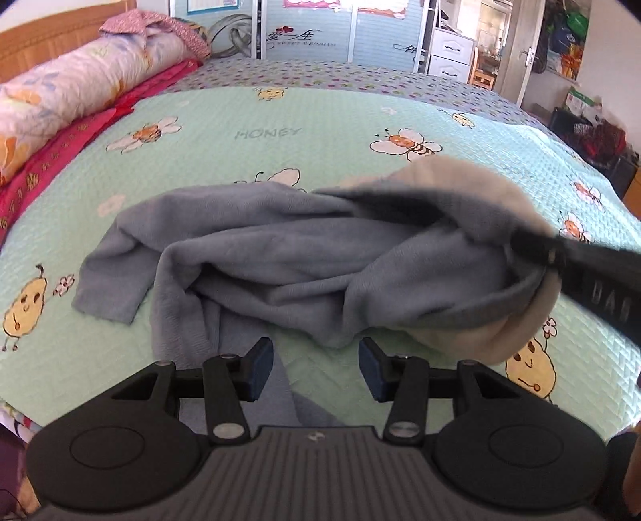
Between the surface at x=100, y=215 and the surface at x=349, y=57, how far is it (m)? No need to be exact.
2.22 m
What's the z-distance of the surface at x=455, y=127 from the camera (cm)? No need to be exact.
66 cm
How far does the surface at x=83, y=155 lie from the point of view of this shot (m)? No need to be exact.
0.47 m
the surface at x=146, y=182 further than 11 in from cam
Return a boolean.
true
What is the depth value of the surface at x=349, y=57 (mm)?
1836 mm
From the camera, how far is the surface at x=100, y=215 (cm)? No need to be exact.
34 cm
